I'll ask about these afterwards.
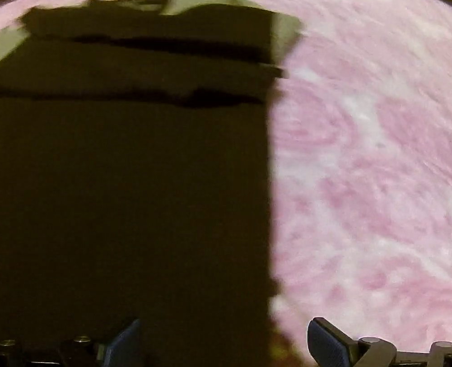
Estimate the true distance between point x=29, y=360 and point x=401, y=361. roughly 0.106 metres
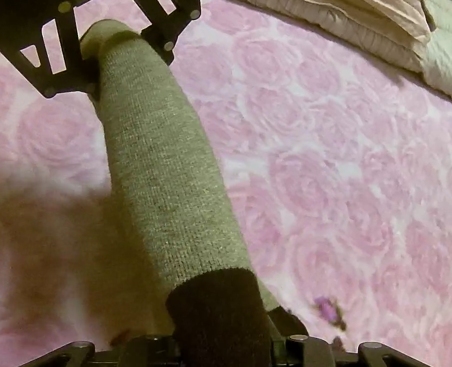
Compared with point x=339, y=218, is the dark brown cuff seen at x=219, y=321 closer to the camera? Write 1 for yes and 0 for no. 1
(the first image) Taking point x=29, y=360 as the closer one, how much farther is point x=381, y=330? Looks like 0.093 metres.
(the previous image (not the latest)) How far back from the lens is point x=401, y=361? About 0.075 metres from the camera.
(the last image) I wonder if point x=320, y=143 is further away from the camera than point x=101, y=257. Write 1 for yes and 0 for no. 1
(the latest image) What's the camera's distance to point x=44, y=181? 0.341 metres or so.
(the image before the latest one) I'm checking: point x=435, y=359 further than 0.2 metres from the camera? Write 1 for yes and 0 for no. 0
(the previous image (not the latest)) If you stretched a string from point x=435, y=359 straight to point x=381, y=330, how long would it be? Somewhere around 0.107 metres.
